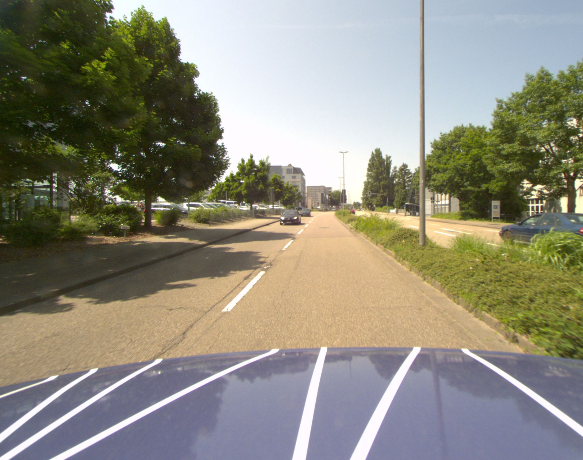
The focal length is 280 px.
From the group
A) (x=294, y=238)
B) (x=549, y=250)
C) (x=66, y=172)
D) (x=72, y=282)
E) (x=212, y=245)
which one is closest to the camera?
(x=549, y=250)

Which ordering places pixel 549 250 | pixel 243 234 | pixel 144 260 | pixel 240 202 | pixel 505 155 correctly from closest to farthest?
pixel 549 250
pixel 144 260
pixel 243 234
pixel 505 155
pixel 240 202

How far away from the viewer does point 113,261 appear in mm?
9149

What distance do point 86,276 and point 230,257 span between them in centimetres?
390

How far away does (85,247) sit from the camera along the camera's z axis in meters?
11.3

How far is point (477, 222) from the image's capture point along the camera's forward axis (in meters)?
26.7

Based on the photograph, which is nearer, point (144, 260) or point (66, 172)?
point (66, 172)

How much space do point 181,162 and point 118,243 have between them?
4369 millimetres

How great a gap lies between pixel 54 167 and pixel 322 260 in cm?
776

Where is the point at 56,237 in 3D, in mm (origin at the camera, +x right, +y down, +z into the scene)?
(-7873, 212, 10471)

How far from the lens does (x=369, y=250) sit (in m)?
9.85

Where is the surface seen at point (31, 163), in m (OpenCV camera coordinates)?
(-6.87, -1.82, 8.20)

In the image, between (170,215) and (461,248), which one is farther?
(170,215)

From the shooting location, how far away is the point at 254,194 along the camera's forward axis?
34267 mm

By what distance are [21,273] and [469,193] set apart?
50.7 meters

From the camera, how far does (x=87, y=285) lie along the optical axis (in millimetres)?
6668

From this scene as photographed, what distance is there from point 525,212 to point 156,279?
166 ft

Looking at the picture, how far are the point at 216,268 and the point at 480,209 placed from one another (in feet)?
128

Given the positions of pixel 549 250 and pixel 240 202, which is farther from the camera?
pixel 240 202

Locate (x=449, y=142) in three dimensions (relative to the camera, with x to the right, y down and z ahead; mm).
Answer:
(27274, -15022, 43365)

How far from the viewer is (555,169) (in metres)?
18.0

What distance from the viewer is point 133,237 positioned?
1409 cm

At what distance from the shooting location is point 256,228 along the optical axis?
817 inches
